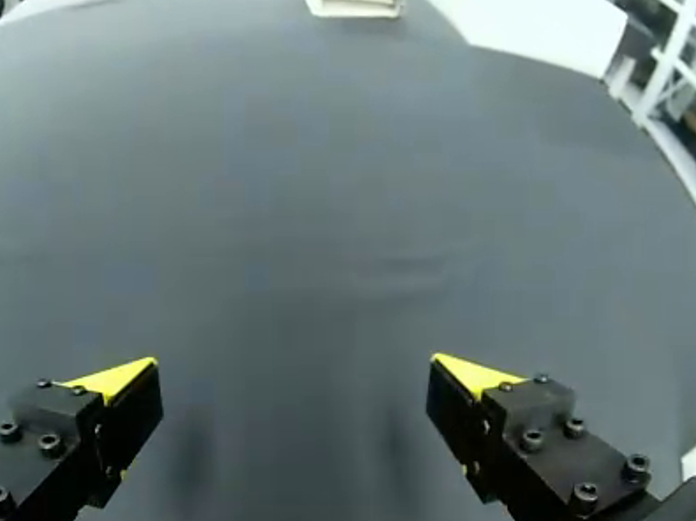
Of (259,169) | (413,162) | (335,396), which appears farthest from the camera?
(413,162)

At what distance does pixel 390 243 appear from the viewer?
25.1 centimetres

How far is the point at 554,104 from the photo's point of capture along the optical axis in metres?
0.415

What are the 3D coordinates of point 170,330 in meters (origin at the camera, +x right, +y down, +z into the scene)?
(-0.100, 0.042, 0.193)

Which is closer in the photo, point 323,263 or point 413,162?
point 323,263

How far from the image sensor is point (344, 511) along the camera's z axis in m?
0.159

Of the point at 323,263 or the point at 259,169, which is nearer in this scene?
the point at 323,263

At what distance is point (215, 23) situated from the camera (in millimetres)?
412

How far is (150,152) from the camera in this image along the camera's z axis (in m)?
0.264

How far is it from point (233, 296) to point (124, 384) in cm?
12.6

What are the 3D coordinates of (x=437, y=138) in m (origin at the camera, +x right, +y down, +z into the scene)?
(0.085, -0.109, 0.323)

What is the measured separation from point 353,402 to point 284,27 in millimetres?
452

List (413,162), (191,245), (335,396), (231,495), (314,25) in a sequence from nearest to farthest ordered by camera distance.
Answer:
(231,495)
(335,396)
(191,245)
(413,162)
(314,25)

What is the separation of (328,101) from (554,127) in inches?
10.73

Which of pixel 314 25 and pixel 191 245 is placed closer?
pixel 191 245

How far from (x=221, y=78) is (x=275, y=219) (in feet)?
0.642

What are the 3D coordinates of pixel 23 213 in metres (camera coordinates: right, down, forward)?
(-0.252, -0.031, 0.211)

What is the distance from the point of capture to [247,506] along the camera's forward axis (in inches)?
5.99

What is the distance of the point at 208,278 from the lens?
0.707 feet

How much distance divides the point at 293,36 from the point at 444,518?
499 mm

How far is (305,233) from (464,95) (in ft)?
0.868

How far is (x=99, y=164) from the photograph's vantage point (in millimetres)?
249

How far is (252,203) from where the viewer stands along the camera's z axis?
0.251m
